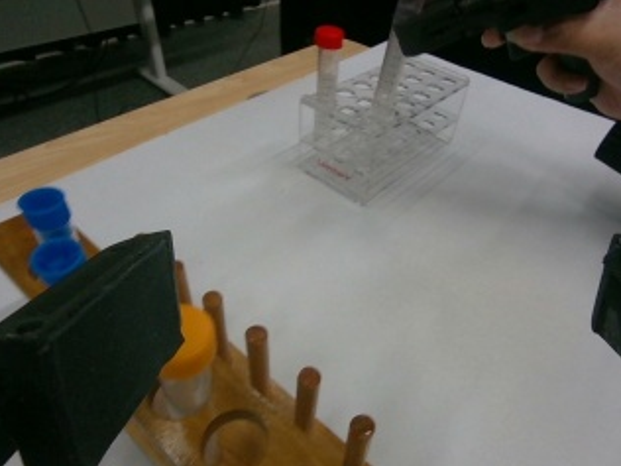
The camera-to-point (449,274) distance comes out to 0.317 metres.
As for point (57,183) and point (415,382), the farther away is point (57,183).
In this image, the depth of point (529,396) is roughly 0.247 metres.
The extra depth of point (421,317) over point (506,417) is 0.050 metres.
